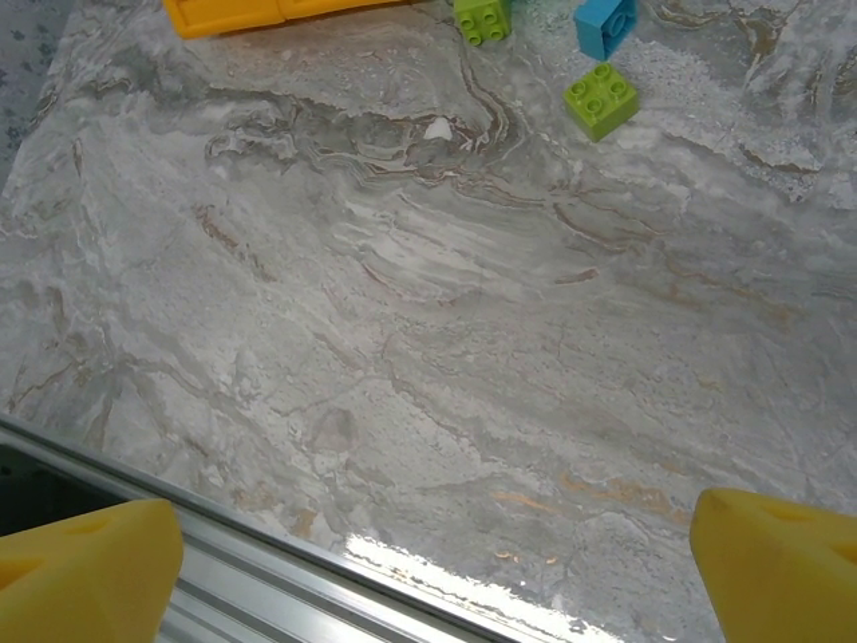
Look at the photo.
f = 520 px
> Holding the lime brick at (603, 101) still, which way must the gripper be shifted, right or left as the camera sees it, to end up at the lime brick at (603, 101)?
Right
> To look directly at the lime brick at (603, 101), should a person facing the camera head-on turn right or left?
Left
